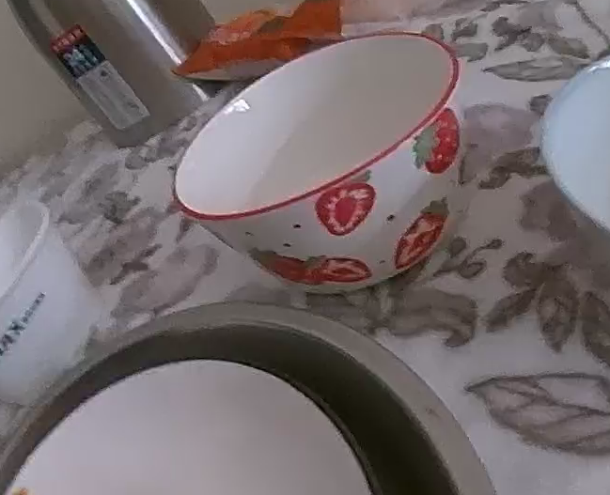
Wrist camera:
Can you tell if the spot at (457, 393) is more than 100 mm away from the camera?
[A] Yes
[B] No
A

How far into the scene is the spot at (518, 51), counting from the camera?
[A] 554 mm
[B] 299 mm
B

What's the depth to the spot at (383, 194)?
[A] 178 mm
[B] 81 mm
A

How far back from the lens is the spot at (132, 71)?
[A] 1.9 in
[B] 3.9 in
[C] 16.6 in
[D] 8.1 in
C

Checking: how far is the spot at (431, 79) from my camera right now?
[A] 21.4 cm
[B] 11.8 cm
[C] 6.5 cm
A

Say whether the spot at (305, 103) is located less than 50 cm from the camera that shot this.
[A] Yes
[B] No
A

